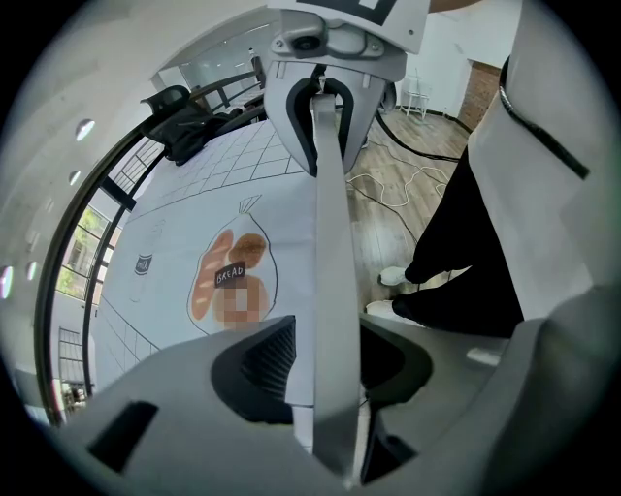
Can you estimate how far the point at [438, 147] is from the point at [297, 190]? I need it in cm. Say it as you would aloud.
Two hundred thirty-nine centimetres

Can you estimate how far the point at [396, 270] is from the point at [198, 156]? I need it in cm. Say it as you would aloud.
One hundred fourteen centimetres

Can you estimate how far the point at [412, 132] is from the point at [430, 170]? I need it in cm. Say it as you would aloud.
One hundred one centimetres

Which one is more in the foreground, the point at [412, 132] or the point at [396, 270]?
The point at [396, 270]

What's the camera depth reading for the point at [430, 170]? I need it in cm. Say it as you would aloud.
One hundred twenty-one centimetres

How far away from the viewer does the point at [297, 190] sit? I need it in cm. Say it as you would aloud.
Twenty-two centimetres

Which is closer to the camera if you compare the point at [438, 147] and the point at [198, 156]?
The point at [198, 156]

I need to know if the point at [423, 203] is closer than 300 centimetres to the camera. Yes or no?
Yes

